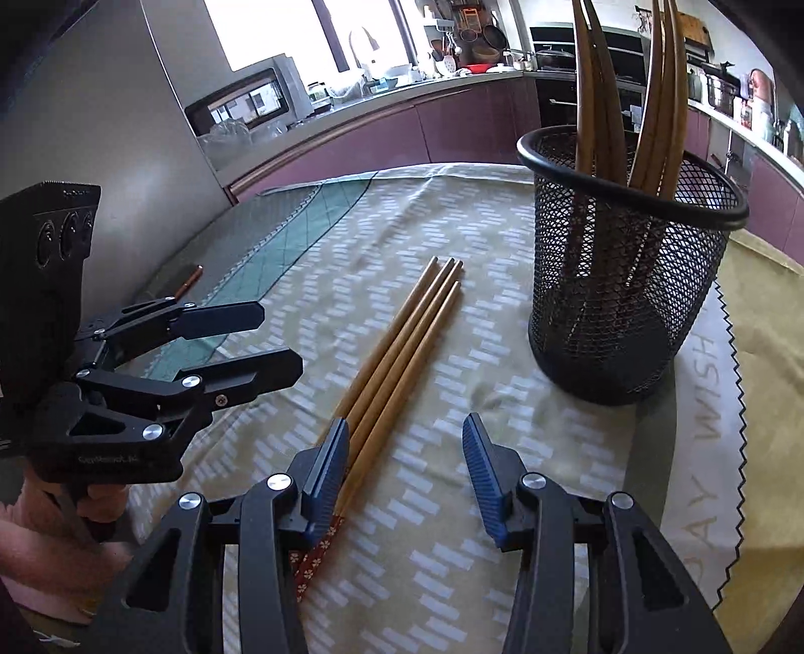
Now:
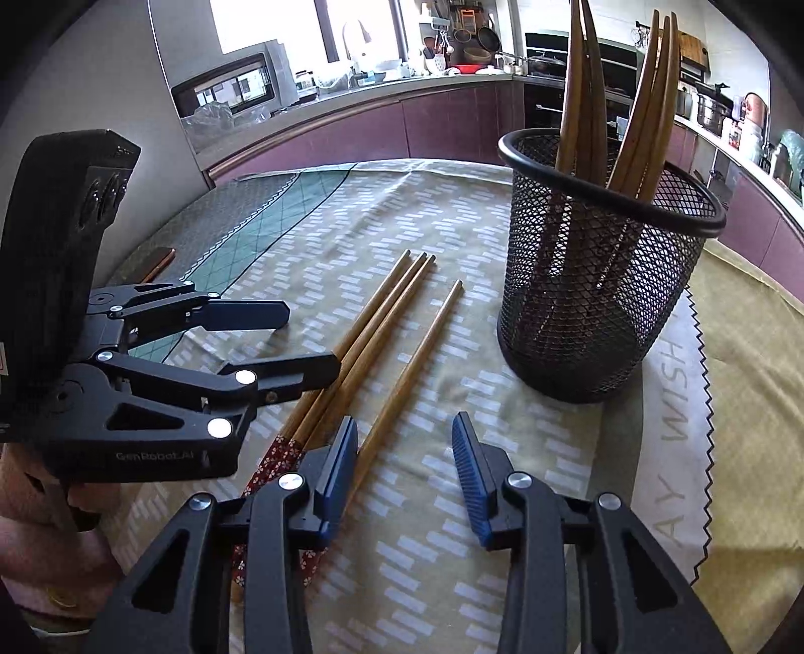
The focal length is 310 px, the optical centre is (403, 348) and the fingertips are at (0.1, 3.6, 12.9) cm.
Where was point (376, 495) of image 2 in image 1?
[409, 503]
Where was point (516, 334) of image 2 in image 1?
[547, 337]
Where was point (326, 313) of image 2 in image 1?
[357, 324]
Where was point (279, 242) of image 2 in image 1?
[305, 255]
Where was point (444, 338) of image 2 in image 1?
[475, 344]
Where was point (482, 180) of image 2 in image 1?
[504, 181]
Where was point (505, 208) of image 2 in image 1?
[529, 208]
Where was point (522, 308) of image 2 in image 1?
[552, 311]
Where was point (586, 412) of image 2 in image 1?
[620, 414]
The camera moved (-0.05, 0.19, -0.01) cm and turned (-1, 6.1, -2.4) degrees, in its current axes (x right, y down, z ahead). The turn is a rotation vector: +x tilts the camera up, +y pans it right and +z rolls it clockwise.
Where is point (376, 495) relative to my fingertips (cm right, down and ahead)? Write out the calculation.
In image 1: (409, 503)
Lens distortion: small
Corrected for the turn = (409, 503) rotated by (1, -6.1, 2.4) degrees = (370, 496)
Disparity in x = 370 - 376 = -6 px, too small to triangulate
Estimated depth ≈ 11.4 cm
Right of the camera ≈ -1.1 cm
Down from the camera ≈ 5.9 cm
From the fingertips = (right, down, depth) - fingertips = (-1.1, 5.9, 11.4) - (0.1, 3.6, 12.9) = (-1.2, 2.3, -1.5) cm
Would the fingertips close on that exact spot? maybe
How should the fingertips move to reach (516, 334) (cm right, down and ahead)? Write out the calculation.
In image 1: (547, 337)
Lens distortion: small
Corrected for the turn = (547, 337) rotated by (1, -6.1, 2.4) degrees = (509, 337)
Disparity in x = 509 - 516 = -7 px, too small to triangulate
Estimated depth ≈ 13.1 cm
Right of the camera ≈ 5.0 cm
Down from the camera ≈ -0.6 cm
From the fingertips = (right, down, depth) - fingertips = (5.0, -0.6, 13.1) - (0.1, 3.6, 12.9) = (4.9, -4.2, 0.2) cm
Would the fingertips close on that exact spot? no
